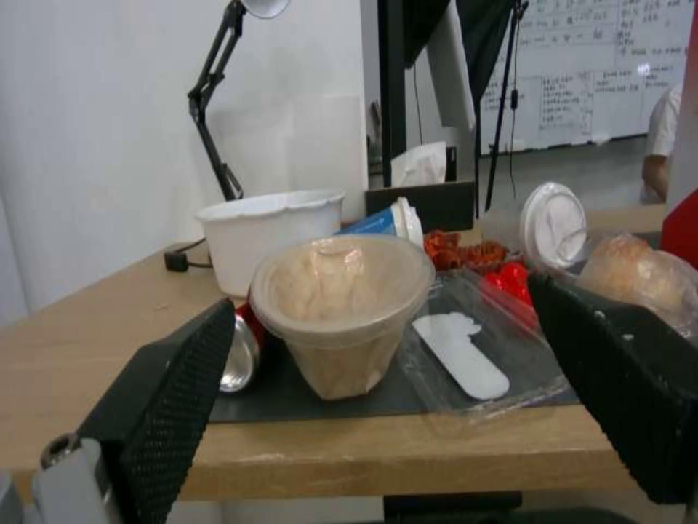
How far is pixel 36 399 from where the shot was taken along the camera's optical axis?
301mm

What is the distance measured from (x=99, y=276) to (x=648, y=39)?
10.644 feet

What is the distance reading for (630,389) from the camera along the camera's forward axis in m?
0.076

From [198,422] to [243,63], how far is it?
82.2 cm

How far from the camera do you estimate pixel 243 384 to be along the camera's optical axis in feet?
0.894

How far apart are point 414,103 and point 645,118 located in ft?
5.282

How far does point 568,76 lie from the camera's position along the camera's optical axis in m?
2.401

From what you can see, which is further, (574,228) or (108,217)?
(108,217)

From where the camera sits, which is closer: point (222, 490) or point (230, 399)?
point (222, 490)

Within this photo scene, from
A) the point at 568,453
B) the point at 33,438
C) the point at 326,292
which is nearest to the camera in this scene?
the point at 568,453

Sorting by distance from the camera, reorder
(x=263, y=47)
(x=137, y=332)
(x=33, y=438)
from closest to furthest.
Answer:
(x=33, y=438), (x=137, y=332), (x=263, y=47)

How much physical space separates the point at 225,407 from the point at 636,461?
0.817 feet

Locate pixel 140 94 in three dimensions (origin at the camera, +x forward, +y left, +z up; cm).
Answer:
(81.2, 48.4, 30.4)

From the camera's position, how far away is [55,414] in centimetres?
27.7

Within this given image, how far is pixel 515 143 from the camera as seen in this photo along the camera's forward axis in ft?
8.229

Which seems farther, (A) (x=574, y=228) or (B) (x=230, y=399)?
(A) (x=574, y=228)

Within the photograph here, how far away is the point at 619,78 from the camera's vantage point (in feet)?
7.890

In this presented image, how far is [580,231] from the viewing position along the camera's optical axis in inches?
15.85

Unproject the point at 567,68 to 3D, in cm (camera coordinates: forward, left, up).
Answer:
(239.0, -148.6, 102.8)

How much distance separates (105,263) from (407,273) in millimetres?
899

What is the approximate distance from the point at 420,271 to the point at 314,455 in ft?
0.420

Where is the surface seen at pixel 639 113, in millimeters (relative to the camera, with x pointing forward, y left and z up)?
(2458, -2034, 822)

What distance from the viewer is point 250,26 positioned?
779 millimetres
